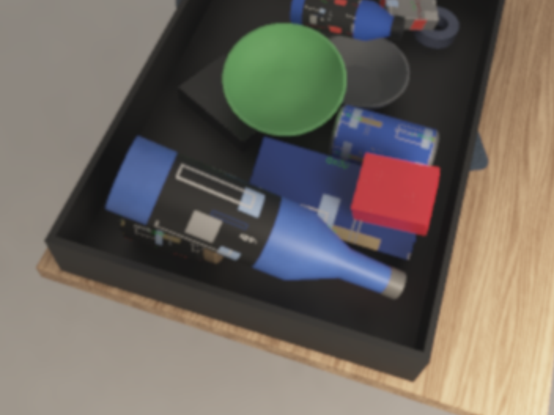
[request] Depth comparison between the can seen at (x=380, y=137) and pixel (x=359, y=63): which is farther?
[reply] Pixel (x=359, y=63).
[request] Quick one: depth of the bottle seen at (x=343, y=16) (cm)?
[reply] 86.3cm.
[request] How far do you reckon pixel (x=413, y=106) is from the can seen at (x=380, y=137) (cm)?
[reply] 13.1cm.
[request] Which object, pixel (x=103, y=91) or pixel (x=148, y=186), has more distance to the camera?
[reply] Pixel (x=103, y=91).
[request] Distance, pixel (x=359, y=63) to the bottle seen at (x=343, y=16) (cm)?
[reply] 8.3cm.
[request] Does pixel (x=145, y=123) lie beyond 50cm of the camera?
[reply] Yes.
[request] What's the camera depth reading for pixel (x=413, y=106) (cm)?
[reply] 90.3cm.
